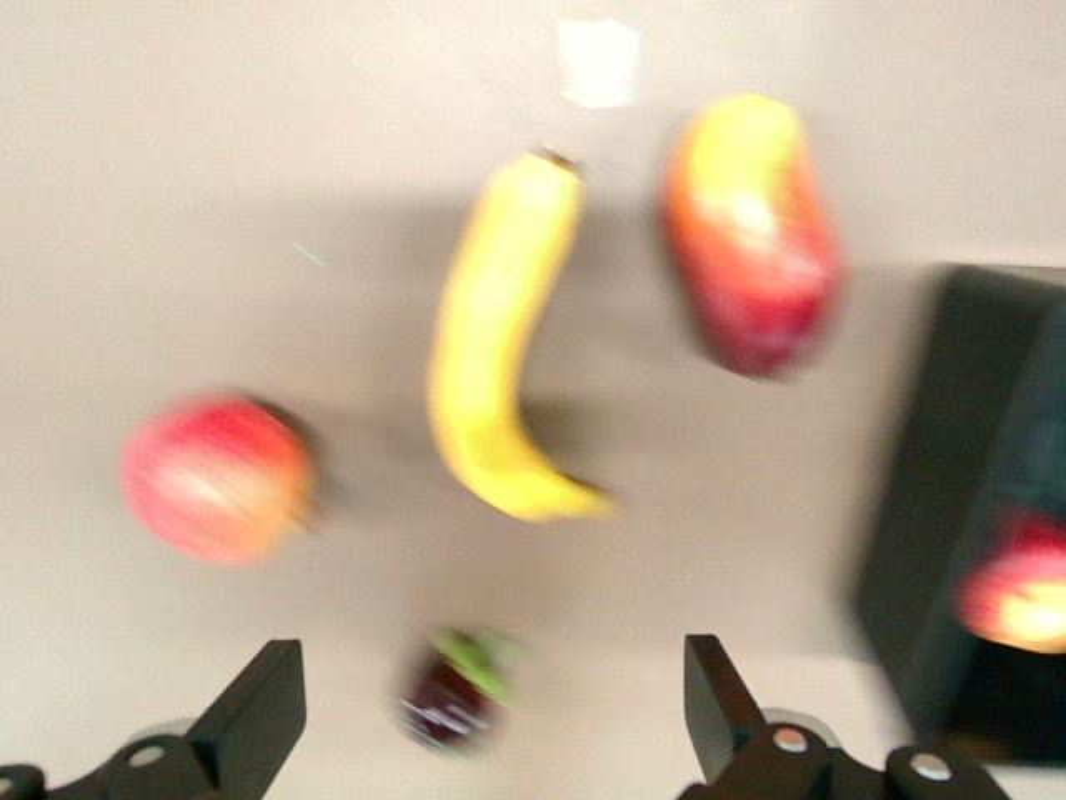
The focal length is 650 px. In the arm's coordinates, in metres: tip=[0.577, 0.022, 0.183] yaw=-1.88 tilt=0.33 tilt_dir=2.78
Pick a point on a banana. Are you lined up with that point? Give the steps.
Banana: pixel (500, 350)
Spot straight below the gripper: (522, 377)
Offset right in the picture ~ -0.008 m
Offset up in the picture ~ 0.027 m
Picture right, in the arm's axes = (cos(yaw), sin(yaw)) = (cos(-1.88), sin(-1.88)) = (-0.304, -0.953)
Picture up, in the arm's axes = (-sin(yaw), cos(yaw)) = (0.953, -0.304)
Move = offset right * picture right + offset up * picture up = -0.008 * (-0.304, -0.953) + 0.027 * (0.953, -0.304) = (0.028, -0.001) m
Target = tip + move = (0.577, 0.022) + (0.028, -0.001) = (0.605, 0.021) m
Length of the move = sqrt(0.028**2 + (-0.001)**2) = 0.028 m
Lined up (within 0.02 m)? 0.028 >= 0.02, so no
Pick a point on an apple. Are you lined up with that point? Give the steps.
Apple: pixel (1020, 587)
Spot straight below the gripper: (522, 377)
Offset right in the picture ~ 0.248 m
Offset up in the picture ~ -0.094 m
Picture right, in the arm's axes = (cos(yaw), sin(yaw)) = (cos(-1.88), sin(-1.88)) = (-0.304, -0.953)
Picture up, in the arm's axes = (-sin(yaw), cos(yaw)) = (0.953, -0.304)
Move = offset right * picture right + offset up * picture up = 0.248 * (-0.304, -0.953) + (-0.094) * (0.953, -0.304) = (-0.165, -0.208) m
Target = tip + move = (0.577, 0.022) + (-0.165, -0.208) = (0.412, -0.186) m
Length of the move = sqrt((-0.165)**2 + (-0.208)**2) = 0.265 m
Lined up (within 0.02 m)? 0.265 >= 0.02, so no
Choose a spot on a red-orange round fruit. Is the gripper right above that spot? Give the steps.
Red-orange round fruit: pixel (217, 479)
Spot straight below the gripper: (522, 377)
Offset right in the picture ~ -0.138 m
Offset up in the picture ~ -0.023 m
Picture right, in the arm's axes = (cos(yaw), sin(yaw)) = (cos(-1.88), sin(-1.88)) = (-0.304, -0.953)
Picture up, in the arm's axes = (-sin(yaw), cos(yaw)) = (0.953, -0.304)
Move = offset right * picture right + offset up * picture up = -0.138 * (-0.304, -0.953) + (-0.023) * (0.953, -0.304) = (0.020, 0.139) m
Target = tip + move = (0.577, 0.022) + (0.020, 0.139) = (0.597, 0.161) m
Length of the move = sqrt(0.020**2 + 0.139**2) = 0.140 m
Lined up (within 0.02 m)? 0.140 >= 0.02, so no
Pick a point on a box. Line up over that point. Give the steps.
Box: pixel (958, 500)
Spot straight below the gripper: (522, 377)
Offset right in the picture ~ 0.197 m
Offset up in the picture ~ -0.036 m
Picture right, in the arm's axes = (cos(yaw), sin(yaw)) = (cos(-1.88), sin(-1.88)) = (-0.304, -0.953)
Picture up, in the arm's axes = (-sin(yaw), cos(yaw)) = (0.953, -0.304)
Move = offset right * picture right + offset up * picture up = 0.197 * (-0.304, -0.953) + (-0.036) * (0.953, -0.304) = (-0.094, -0.177) m
Target = tip + move = (0.577, 0.022) + (-0.094, -0.177) = (0.483, -0.155) m
Length of the move = sqrt((-0.094)**2 + (-0.177)**2) = 0.200 m
Lined up before the move (within 0.02 m)? 0.200 >= 0.02, so no
